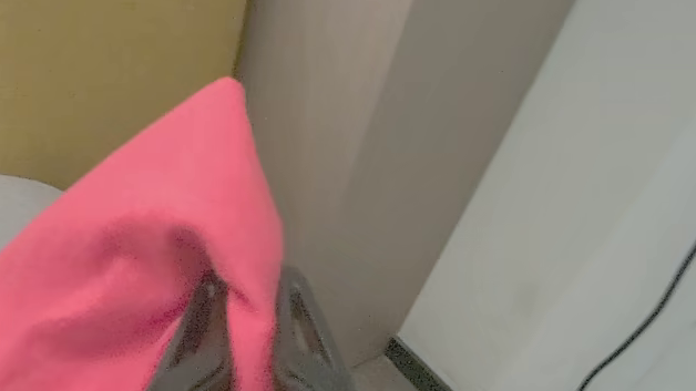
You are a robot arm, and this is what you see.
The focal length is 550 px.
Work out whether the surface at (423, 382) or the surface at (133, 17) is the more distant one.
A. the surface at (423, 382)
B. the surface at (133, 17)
A
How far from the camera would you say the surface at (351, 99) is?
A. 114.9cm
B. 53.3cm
B
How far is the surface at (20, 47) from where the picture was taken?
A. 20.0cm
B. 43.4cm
B
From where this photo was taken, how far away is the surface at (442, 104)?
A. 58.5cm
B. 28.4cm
A
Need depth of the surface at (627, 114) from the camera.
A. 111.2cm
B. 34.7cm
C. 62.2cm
C
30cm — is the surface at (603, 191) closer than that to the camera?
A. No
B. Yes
A
